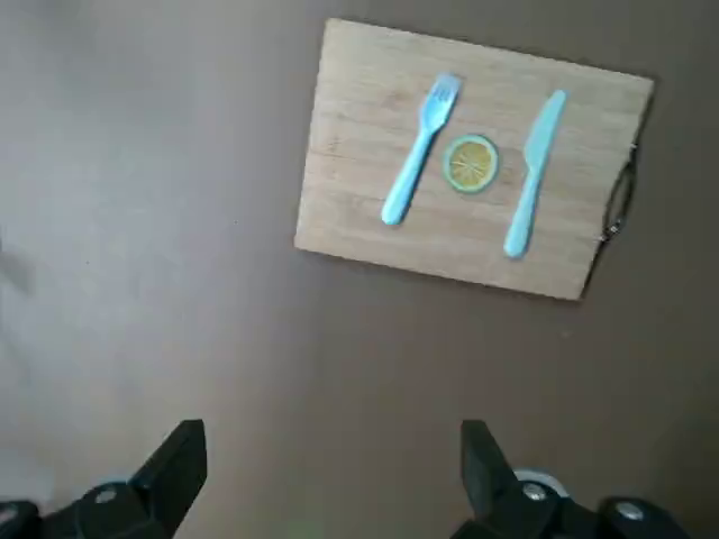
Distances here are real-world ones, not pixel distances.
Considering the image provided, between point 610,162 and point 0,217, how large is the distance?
0.72 meters

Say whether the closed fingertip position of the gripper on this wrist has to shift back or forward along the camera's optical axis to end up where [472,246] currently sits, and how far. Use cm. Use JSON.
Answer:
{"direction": "forward", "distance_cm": 34.6}

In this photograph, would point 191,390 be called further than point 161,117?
Yes

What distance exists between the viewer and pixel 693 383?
0.54 meters

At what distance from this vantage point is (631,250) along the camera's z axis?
50.2 centimetres

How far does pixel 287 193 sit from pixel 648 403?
52.7 cm

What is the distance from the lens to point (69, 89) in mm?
485

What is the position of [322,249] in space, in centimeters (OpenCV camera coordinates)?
(-4.5, -2.6, 51.5)

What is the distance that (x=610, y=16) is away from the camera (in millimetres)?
439

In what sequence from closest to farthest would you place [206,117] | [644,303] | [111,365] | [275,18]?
[275,18]
[206,117]
[644,303]
[111,365]

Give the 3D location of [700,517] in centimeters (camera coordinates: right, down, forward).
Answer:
(46.7, 33.8, 59.7)

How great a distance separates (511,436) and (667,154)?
38.9cm

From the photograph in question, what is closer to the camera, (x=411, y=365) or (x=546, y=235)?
(x=546, y=235)

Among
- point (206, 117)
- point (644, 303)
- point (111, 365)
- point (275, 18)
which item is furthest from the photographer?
point (111, 365)

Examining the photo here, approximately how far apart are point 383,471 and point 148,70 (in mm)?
582

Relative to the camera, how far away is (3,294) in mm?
560

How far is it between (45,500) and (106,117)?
0.58 m

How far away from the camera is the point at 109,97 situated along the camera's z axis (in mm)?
485

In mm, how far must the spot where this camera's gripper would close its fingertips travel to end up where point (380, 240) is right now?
363

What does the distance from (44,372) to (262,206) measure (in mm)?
392

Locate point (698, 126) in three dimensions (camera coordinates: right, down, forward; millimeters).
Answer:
(360, -155, 461)

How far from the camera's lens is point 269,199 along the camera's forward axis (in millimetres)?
508

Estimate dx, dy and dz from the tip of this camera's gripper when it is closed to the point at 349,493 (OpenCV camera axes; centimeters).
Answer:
(-0.7, 26.4, 46.5)

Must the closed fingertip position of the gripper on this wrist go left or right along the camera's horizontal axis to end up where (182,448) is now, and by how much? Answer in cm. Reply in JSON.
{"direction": "left", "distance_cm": 4.1}

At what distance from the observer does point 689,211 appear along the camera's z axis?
0.48m

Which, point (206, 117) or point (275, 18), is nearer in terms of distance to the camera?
point (275, 18)

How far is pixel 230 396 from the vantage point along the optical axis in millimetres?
586
